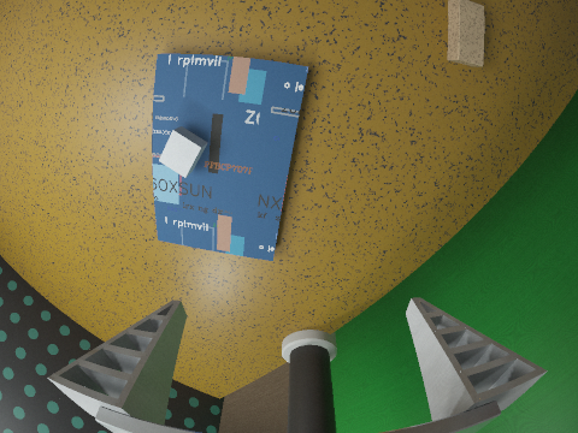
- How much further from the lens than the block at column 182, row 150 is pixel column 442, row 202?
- Approximately 5.0 centimetres.
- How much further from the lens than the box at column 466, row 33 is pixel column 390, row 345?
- Approximately 47.5 centimetres.
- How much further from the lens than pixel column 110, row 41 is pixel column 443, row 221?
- Approximately 9.0 centimetres.
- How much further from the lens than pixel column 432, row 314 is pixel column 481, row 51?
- Approximately 7.9 centimetres.
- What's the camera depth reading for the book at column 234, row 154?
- Roughly 24.5 centimetres.
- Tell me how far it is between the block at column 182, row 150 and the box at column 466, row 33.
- Close to 28.7 centimetres.
